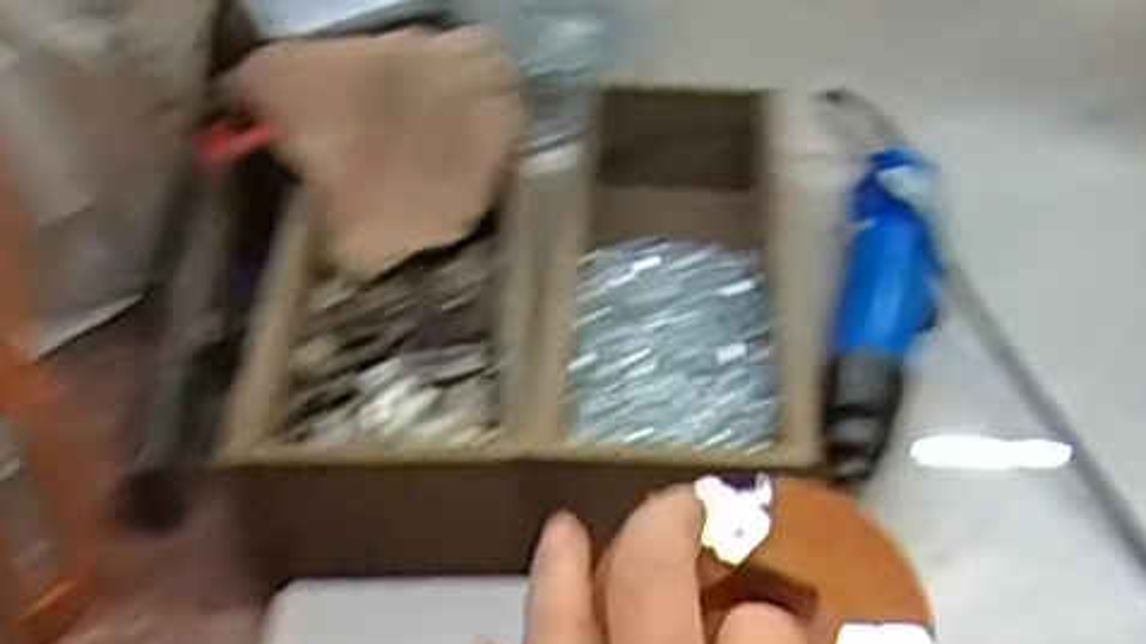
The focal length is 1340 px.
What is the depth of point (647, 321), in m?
0.553
